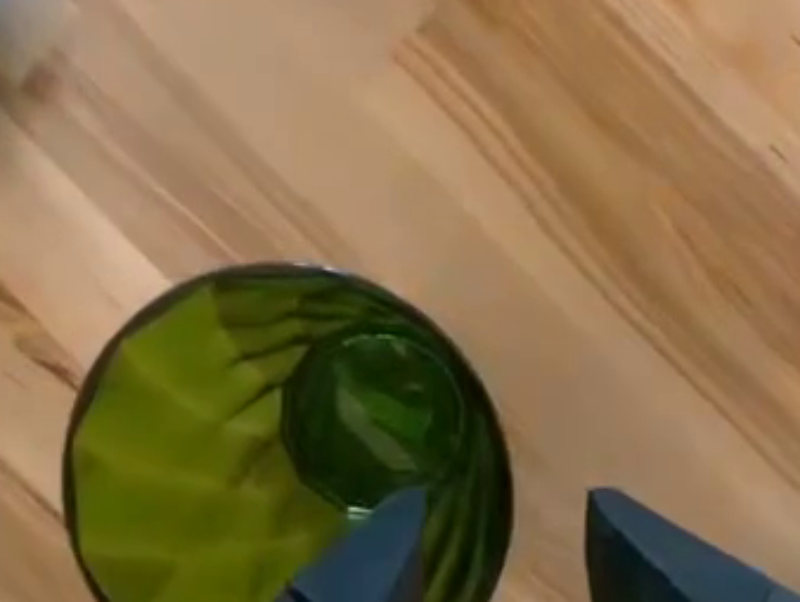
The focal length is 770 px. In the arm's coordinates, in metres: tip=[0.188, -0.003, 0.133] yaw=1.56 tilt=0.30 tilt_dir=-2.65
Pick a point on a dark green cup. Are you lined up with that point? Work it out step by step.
Dark green cup: at (287, 472)
Spot straight below the gripper: (539, 401)
Offset right in the picture ≈ -0.084 m
Offset up in the picture ≈ -0.024 m
Picture right, in the arm's axes = (cos(yaw), sin(yaw)) = (cos(1.56), sin(1.56)) = (0.011, 1.000)
Picture up, in the arm's axes = (-sin(yaw), cos(yaw)) = (-1.000, 0.011)
Move = offset right × picture right + offset up × picture up = -0.084 × (0.011, 1.000) + (-0.024) × (-1.000, 0.011) = (0.023, -0.084) m
New position = tip + move = (0.188, -0.003) + (0.023, -0.084) = (0.211, -0.087) m
Distance to move = √(0.023² + (-0.084)²) = 0.087 m
Lined up (within 0.02 m)? 0.087 ≥ 0.02, so no
